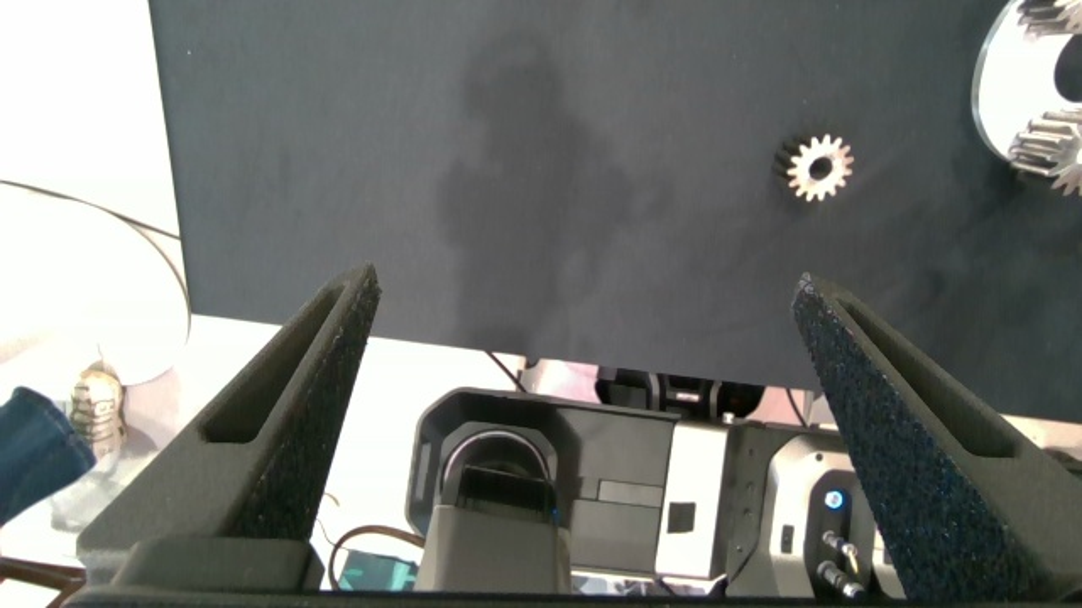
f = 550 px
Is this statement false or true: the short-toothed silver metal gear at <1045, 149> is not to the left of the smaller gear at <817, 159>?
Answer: true
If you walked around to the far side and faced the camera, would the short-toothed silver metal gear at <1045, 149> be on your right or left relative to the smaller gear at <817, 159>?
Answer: left
